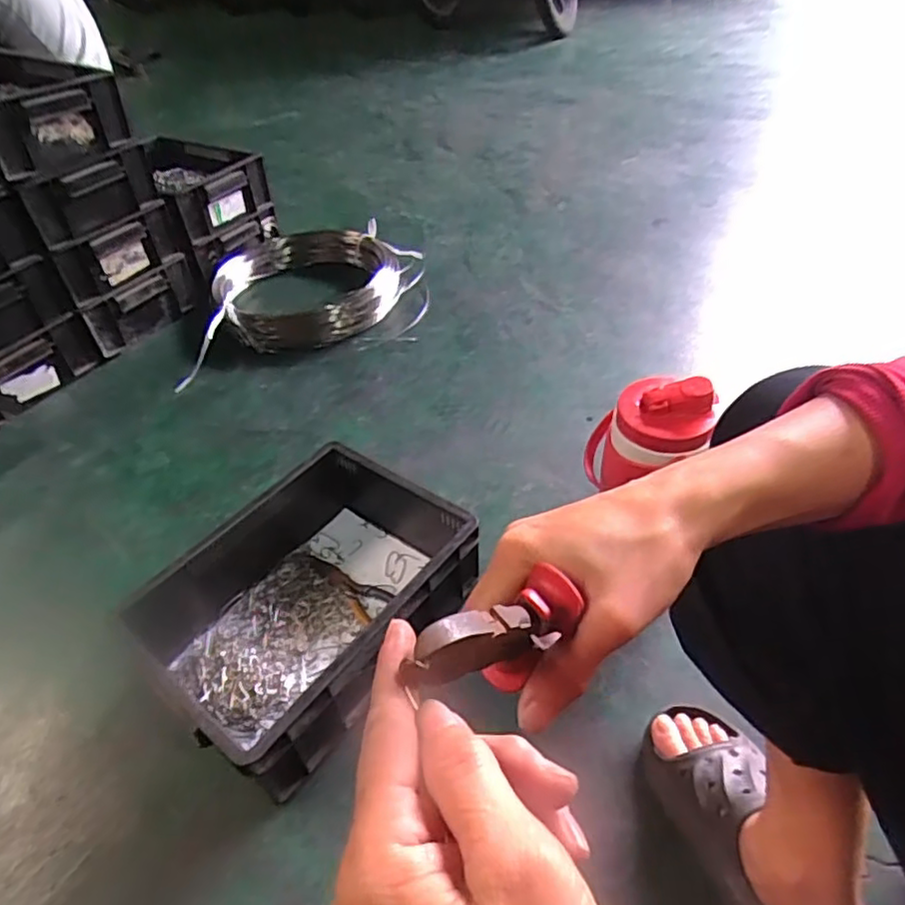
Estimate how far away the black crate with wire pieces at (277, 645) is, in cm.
73.3
